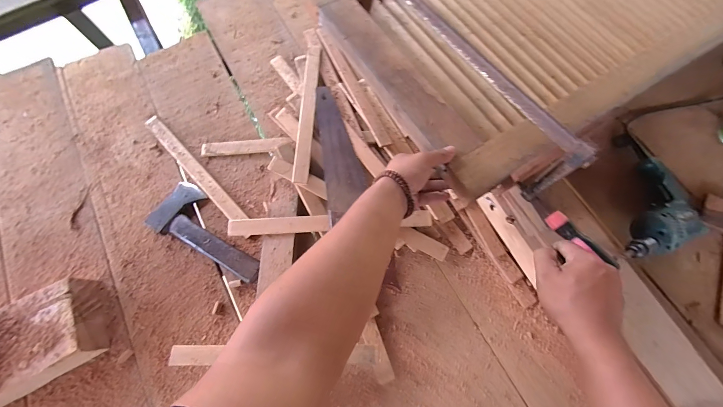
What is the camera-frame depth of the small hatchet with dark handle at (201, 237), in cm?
63.3
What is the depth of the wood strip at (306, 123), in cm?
68.8
